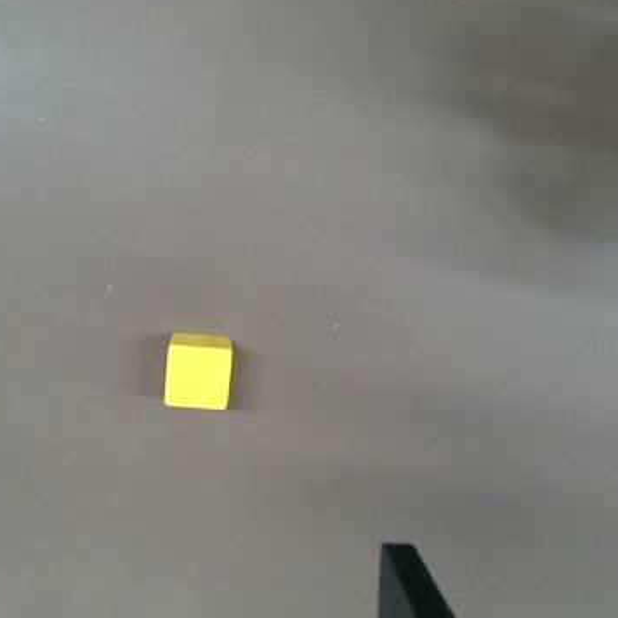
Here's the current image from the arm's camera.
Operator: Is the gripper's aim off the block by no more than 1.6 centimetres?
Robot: Nope.
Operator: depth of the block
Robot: Roughly 52.1 centimetres from the viewpoint.
